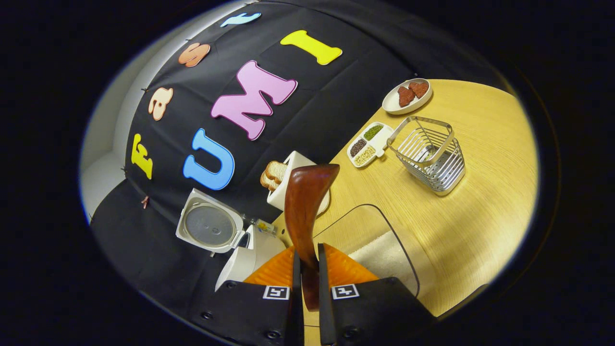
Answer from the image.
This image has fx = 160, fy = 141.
which is nearer, the spot at (279, 129) or the spot at (239, 190)
the spot at (279, 129)

In this picture, how far from the camera is the spot at (414, 257), in inches?
roughly 5.9 inches

How long would a straight line from the spot at (414, 257) to the spot at (279, 129) be, in inches?
roughly 26.6 inches

Estimate the camera's range to the spot at (348, 228). Use inches.
roughly 12.6 inches

Which is farther from the spot the photo was taken from, the spot at (204, 160) or the spot at (284, 182)?
the spot at (204, 160)

Where along the depth axis is the spot at (221, 104), counting from the camera, in inches?
roughly 22.2 inches

